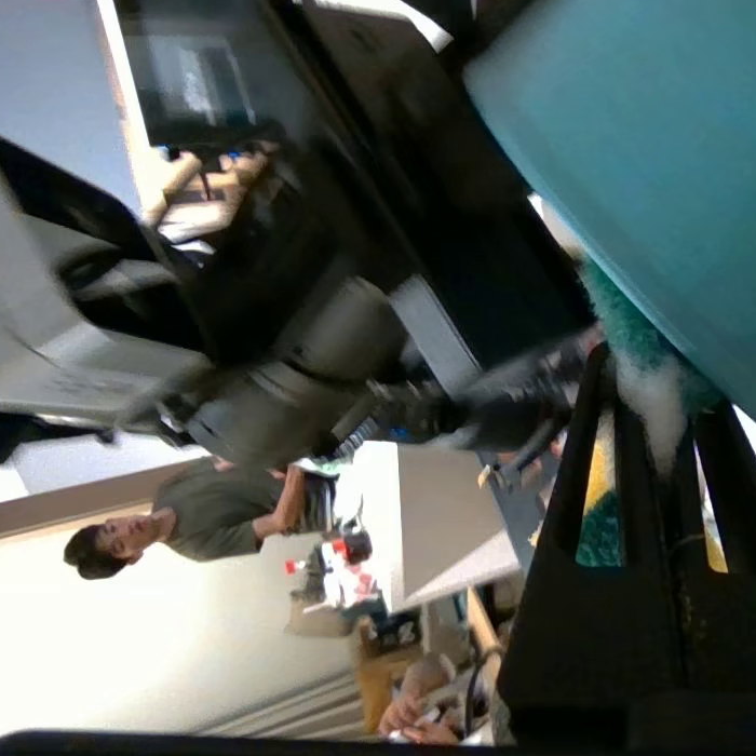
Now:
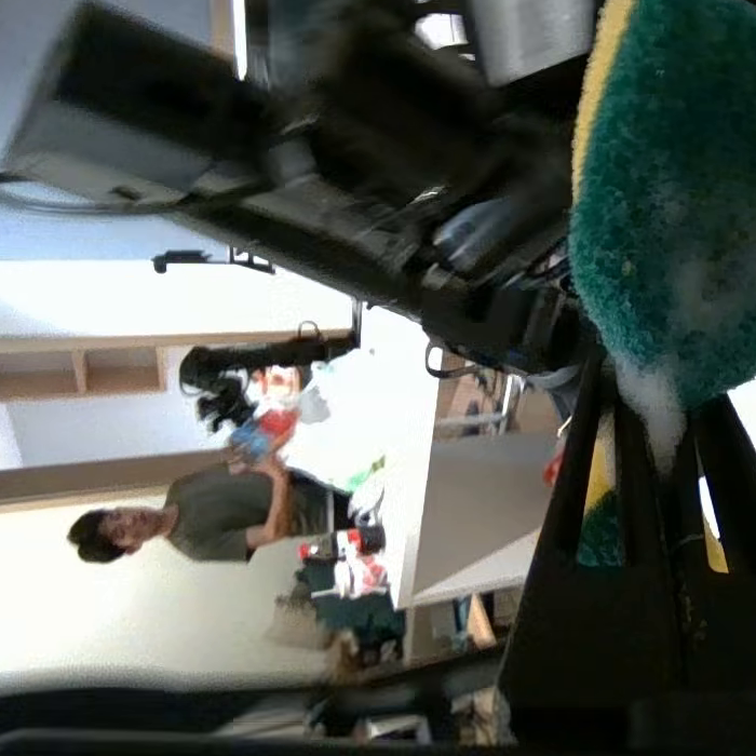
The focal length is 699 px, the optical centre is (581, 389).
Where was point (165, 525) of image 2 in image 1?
[163, 529]
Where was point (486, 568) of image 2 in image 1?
[476, 561]
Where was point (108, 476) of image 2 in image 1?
[103, 496]
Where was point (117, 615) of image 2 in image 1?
[134, 628]
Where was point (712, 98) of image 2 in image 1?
moved
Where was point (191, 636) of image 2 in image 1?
[212, 639]
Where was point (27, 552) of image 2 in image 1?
[30, 579]
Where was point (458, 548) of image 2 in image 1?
[444, 546]
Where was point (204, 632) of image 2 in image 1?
[224, 634]
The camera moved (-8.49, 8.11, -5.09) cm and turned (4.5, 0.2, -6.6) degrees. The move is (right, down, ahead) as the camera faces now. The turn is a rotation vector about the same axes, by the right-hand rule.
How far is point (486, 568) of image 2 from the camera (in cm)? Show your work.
Same point in image 1: (476, 561)
Lens distortion: small
With the camera's turn undone = (476, 561) rotated by (-4.5, -0.2, 6.6) degrees = (448, 607)
Shift in y = 607 − 568 = 39 px
Pixels from centre = 607 − 389 = 218 px
Depth = (focal length × move down − pixels from centre × move ahead) ÷ shift = (699 × 8.11 − 218 × (-5.09)) ÷ 39 = (5668.89 − (-1109.62)) ÷ 39 = 6778.51 ÷ 39 = 173.8 cm
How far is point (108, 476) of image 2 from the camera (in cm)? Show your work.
Same point in image 1: (103, 496)
Lens distortion: small
With the camera's turn undone = (103, 496) rotated by (-4.5, -0.2, 6.6) degrees = (81, 496)
Shift in x = 81 − 108 = -27 px
Pixels from centre = 81 − 581 = -500 px
Depth = (focal length × move right − pixels from centre × move ahead) ÷ shift = (699 × (-8.49) − (-500) × (-5.09)) ÷ (-27) = (-5934.51 − 2545) ÷ (-27) = -8479.51 ÷ (-27) = 314.1 cm
